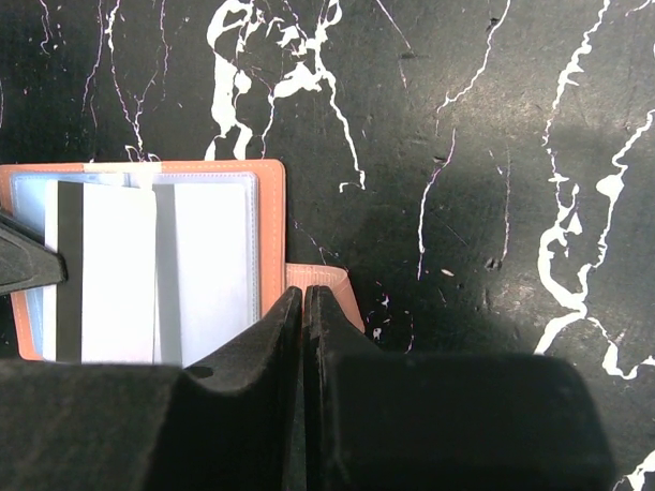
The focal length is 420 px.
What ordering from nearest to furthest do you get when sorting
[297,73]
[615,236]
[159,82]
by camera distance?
[615,236] < [297,73] < [159,82]

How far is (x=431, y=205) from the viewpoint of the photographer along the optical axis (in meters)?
0.150

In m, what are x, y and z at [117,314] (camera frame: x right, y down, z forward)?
(-0.096, 0.032, 0.192)

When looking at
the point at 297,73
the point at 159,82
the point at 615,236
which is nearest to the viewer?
the point at 615,236

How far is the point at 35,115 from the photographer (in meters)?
0.204

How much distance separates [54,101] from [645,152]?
0.242 metres

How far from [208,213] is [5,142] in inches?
5.11

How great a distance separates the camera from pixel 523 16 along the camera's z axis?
131 millimetres

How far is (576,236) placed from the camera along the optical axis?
0.448ft

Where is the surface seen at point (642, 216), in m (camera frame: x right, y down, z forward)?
(0.098, -0.009, 0.130)

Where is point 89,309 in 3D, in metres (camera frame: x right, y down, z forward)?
(-0.112, 0.030, 0.196)

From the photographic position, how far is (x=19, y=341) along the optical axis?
0.225 meters

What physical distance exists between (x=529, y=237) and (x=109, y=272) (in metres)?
0.174

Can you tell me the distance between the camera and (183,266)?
0.587 feet

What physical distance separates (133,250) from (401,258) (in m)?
0.116

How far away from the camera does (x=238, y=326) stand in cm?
17.5

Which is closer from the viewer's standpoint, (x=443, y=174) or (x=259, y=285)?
(x=443, y=174)

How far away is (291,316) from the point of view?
0.121m

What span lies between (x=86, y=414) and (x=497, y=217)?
13.8cm

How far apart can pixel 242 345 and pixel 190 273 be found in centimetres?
9.6

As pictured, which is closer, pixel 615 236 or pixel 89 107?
pixel 615 236

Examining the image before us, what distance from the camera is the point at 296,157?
0.164 metres

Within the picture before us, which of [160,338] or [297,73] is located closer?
[297,73]
